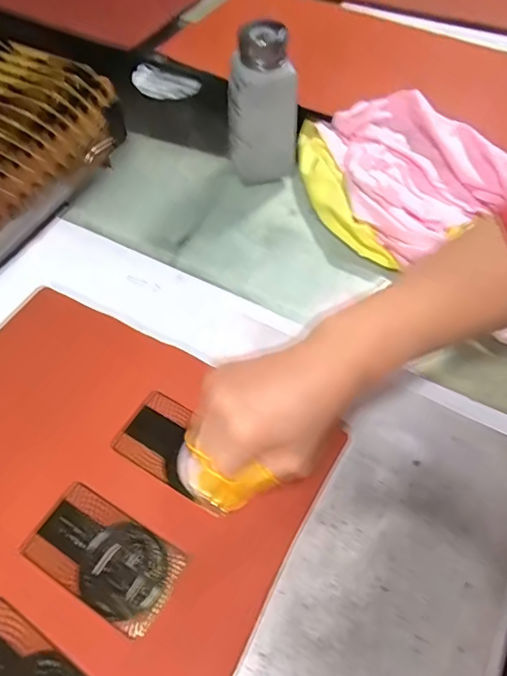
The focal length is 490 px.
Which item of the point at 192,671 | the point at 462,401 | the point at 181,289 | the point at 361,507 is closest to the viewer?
the point at 192,671

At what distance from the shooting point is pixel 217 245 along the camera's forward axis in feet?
1.45

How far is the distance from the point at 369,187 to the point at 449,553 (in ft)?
0.97

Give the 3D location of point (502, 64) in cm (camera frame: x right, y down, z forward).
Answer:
(29.5, -32.4, 58.5)

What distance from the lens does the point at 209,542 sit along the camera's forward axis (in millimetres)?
286

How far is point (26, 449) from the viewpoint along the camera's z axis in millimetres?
334

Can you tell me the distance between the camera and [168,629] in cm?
26.6

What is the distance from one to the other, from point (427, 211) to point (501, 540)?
0.27 metres

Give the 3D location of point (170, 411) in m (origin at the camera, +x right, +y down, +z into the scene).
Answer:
(-0.056, 0.050, 0.333)

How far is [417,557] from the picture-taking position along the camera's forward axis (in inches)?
11.46

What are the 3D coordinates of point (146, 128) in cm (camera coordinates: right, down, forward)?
(-12.0, -23.5, 55.3)

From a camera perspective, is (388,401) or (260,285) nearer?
(388,401)

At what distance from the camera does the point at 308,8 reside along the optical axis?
2.215 feet

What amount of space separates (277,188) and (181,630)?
0.38 metres

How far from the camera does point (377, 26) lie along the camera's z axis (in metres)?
0.63

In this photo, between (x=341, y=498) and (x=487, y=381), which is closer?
(x=341, y=498)

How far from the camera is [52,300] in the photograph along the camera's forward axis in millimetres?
392

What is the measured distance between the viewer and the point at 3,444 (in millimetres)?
343

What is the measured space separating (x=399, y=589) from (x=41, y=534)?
21.0cm

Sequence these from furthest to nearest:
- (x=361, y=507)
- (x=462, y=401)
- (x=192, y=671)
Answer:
(x=462, y=401), (x=361, y=507), (x=192, y=671)

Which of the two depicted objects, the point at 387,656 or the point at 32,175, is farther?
the point at 32,175

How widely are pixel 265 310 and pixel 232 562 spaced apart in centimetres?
18.7

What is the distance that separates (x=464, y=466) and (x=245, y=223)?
27.5 cm
